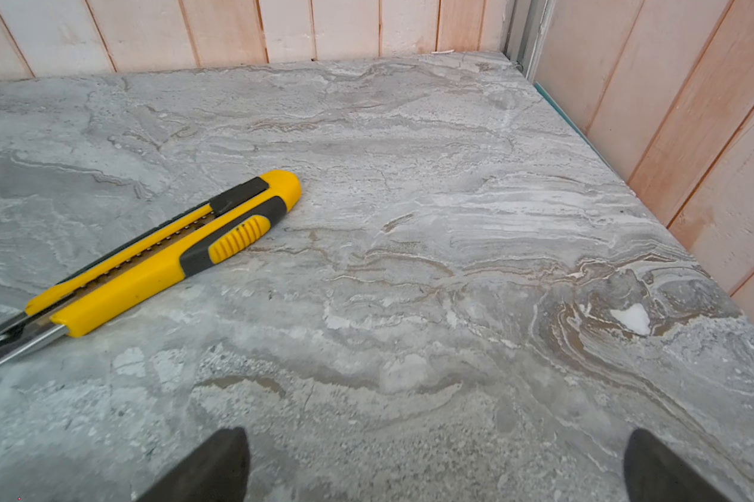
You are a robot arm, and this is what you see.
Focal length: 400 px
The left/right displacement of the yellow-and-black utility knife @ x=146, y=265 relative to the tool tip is 14 cm to the left.
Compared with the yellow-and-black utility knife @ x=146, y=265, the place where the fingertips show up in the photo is lower.
